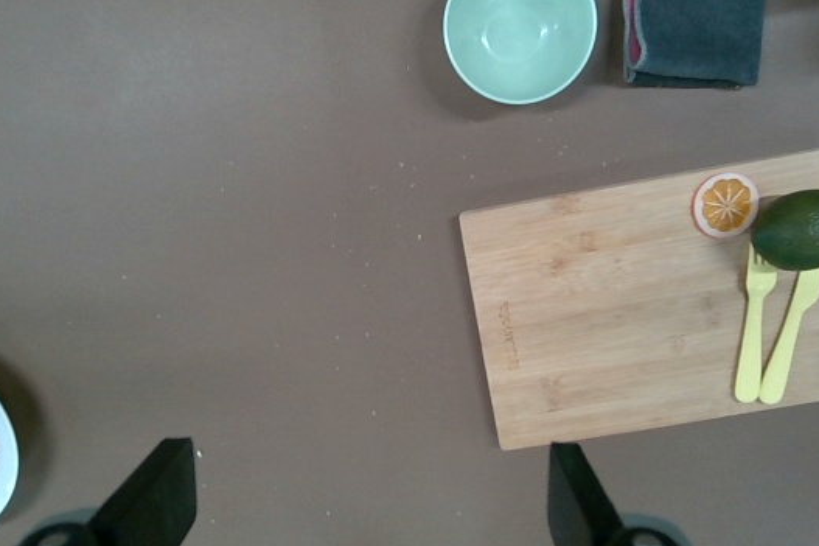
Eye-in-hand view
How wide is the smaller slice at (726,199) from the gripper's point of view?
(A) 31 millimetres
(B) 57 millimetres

(B)

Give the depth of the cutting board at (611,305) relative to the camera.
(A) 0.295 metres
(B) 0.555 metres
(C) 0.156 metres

(B)

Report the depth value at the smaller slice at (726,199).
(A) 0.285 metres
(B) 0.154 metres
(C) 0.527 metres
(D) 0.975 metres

(C)

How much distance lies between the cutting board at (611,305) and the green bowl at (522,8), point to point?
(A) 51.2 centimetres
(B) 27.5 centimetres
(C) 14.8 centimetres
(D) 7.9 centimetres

(B)

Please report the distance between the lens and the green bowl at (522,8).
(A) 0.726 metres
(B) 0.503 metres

(B)

